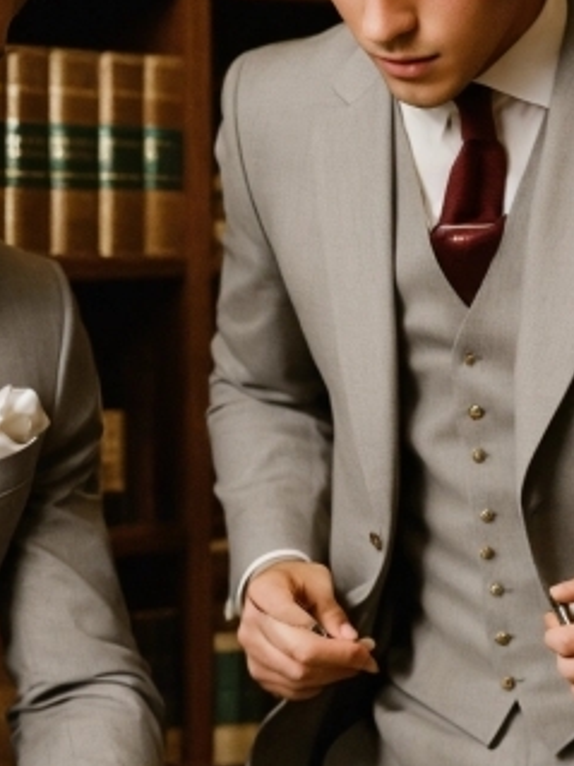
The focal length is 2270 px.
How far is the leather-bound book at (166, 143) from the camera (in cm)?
306.8
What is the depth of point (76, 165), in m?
3.004
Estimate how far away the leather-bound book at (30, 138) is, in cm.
297.5
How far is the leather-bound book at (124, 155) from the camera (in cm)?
303.9
